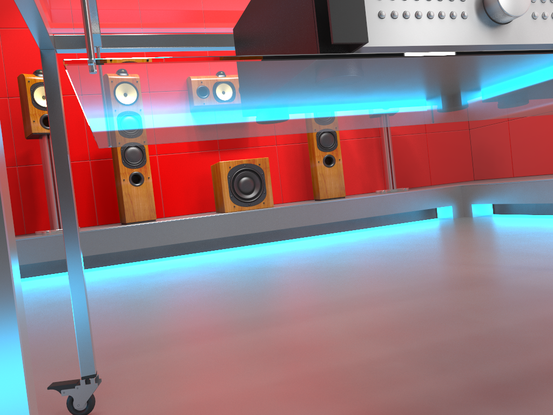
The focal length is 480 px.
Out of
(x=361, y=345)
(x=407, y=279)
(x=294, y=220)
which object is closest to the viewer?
(x=361, y=345)

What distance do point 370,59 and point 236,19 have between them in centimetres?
51

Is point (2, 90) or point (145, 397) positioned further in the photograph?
point (2, 90)

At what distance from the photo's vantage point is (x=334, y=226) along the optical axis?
3.61 meters

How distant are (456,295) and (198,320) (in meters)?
0.77

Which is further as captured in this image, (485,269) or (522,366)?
(485,269)

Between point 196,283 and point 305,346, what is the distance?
1.07 metres

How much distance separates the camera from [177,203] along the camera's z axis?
3841 mm

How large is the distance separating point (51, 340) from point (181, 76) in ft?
4.08

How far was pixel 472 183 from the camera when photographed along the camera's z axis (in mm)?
3604

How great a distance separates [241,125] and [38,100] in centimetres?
274

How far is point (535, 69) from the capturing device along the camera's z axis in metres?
0.58

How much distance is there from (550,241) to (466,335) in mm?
1375

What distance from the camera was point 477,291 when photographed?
4.68ft

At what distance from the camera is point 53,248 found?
2.84 metres

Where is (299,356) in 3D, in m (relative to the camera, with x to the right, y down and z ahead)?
(0.05, 0.32, 1.04)

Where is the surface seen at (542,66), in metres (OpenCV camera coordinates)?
(0.31, -0.17, 0.57)

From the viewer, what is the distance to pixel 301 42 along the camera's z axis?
0.53 m

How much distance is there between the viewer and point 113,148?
10.8ft

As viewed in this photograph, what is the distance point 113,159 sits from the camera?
3.34 meters

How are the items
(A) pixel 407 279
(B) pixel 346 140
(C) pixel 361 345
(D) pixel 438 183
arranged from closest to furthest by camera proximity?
(C) pixel 361 345, (A) pixel 407 279, (B) pixel 346 140, (D) pixel 438 183

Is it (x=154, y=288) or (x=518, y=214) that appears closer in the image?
(x=154, y=288)

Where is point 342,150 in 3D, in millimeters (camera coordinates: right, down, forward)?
(587, -509, 4282)
